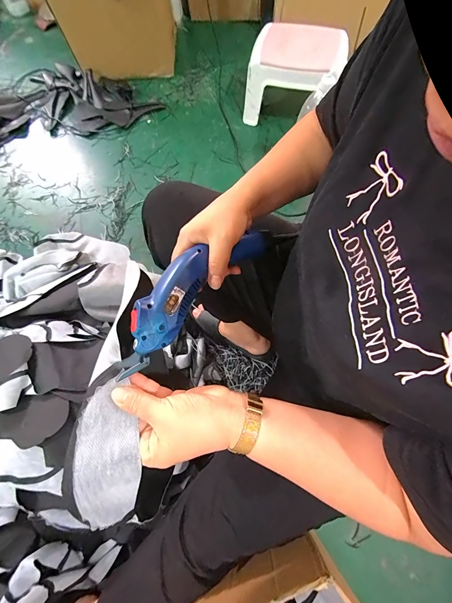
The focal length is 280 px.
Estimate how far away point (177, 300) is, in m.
0.306
